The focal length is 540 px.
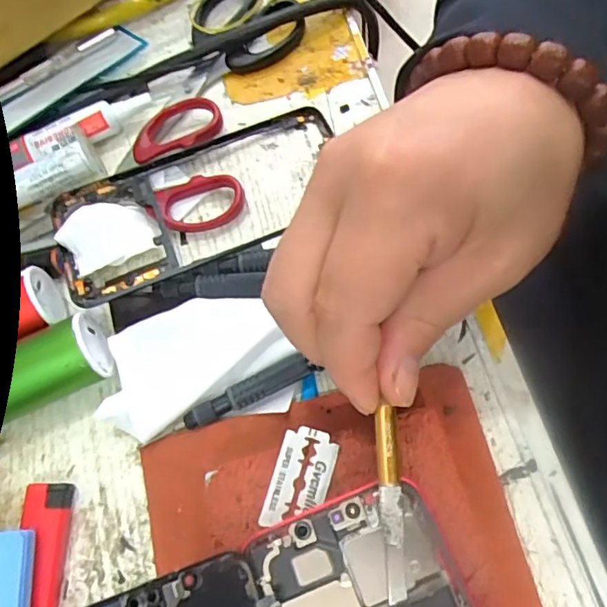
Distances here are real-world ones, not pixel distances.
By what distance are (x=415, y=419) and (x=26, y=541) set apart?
171 millimetres

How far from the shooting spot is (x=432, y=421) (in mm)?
209

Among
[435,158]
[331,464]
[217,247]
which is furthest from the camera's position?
[217,247]

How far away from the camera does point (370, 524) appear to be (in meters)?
0.195

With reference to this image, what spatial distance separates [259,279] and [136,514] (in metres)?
0.122

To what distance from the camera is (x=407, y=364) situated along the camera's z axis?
190 millimetres

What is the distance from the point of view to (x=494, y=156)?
161 millimetres

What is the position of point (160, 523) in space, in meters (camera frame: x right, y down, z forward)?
(-0.063, 0.097, 0.239)

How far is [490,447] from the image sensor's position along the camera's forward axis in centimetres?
23.4

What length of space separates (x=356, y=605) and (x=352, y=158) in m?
0.148

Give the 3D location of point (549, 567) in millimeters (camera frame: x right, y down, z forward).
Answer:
(97, 104, 215)

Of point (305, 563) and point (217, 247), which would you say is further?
point (217, 247)

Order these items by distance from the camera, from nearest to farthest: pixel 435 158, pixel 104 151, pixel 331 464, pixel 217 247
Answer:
pixel 435 158, pixel 331 464, pixel 217 247, pixel 104 151

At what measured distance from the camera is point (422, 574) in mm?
185

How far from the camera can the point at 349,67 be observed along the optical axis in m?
0.323

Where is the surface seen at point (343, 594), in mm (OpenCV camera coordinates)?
(14, 100, 186)

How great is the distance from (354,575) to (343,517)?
1.9 centimetres

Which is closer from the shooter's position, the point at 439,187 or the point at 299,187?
the point at 439,187

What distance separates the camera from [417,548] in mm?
188

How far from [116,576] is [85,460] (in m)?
0.054

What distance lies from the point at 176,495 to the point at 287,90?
0.232 m

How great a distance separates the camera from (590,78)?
176mm

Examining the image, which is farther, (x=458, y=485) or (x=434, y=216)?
(x=458, y=485)
